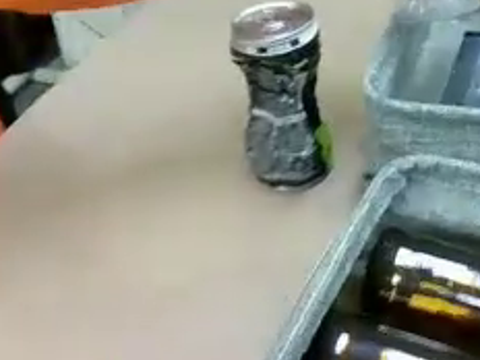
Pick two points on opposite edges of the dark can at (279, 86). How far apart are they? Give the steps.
True size ≈ 13.0 cm
Edge pixels: (270, 2), (291, 187)
Apparent size = √((291 − 270)² + (187 − 2)²) = 186 px
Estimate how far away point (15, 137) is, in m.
0.612
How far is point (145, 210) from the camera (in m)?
0.528
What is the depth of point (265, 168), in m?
0.526
